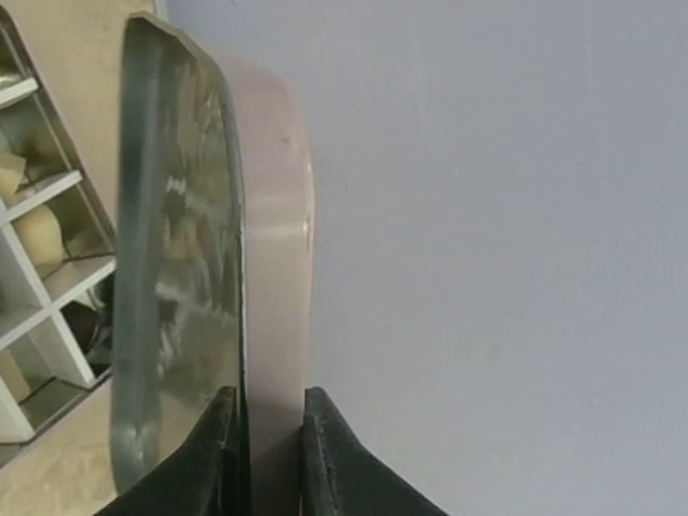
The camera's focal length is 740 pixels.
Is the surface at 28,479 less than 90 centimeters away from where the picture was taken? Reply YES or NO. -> YES
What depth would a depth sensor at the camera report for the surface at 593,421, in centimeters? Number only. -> 38.3
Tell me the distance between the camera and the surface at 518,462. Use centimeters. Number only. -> 41.0
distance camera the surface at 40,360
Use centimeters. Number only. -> 34.0
